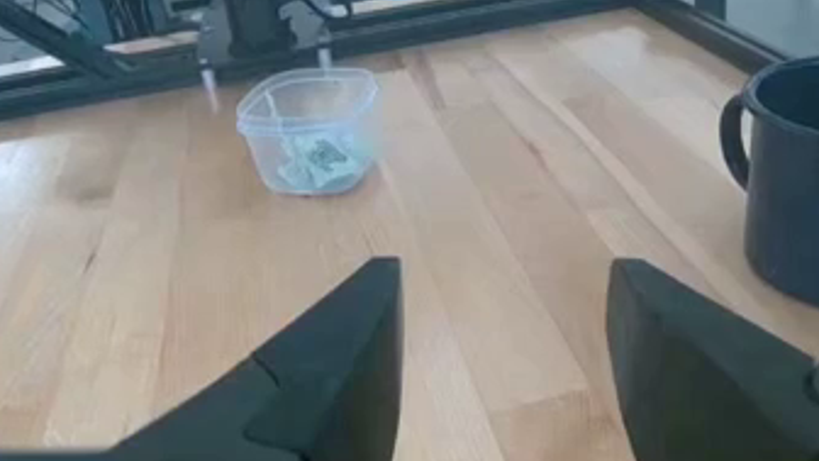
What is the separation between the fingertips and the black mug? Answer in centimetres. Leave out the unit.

27.3

